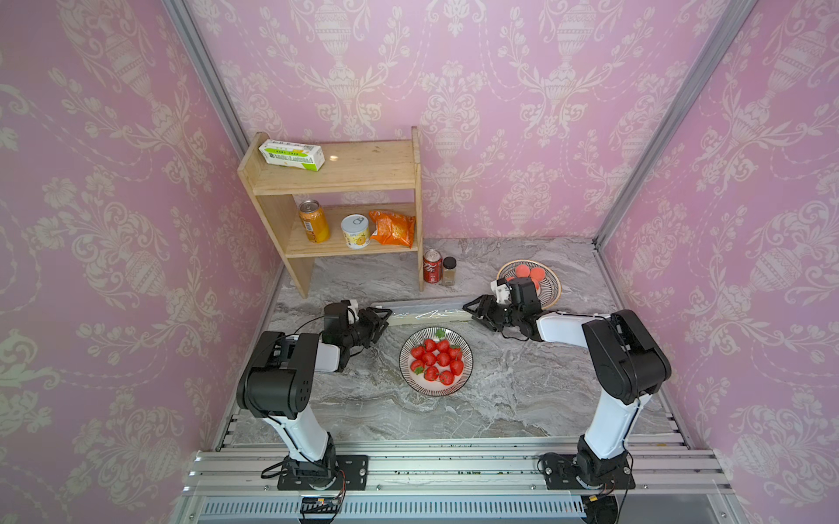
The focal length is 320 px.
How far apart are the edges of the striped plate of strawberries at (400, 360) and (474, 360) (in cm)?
20.6
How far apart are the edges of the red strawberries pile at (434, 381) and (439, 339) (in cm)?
11.4
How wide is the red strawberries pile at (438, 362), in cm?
13.9
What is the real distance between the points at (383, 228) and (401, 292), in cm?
27.3
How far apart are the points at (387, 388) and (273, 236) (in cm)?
50.4
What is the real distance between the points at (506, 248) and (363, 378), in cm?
68.9
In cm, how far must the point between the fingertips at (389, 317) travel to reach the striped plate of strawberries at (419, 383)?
21.0
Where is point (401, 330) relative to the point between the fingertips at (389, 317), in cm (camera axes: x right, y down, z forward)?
3.4, 4.6, 3.0
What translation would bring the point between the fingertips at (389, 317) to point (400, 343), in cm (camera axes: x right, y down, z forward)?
3.2, 8.0, 0.3
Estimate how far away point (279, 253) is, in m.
0.898
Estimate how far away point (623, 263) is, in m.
1.140
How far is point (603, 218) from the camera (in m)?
1.191
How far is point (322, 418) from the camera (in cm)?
84.0
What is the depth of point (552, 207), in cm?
115.4
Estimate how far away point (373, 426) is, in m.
0.822
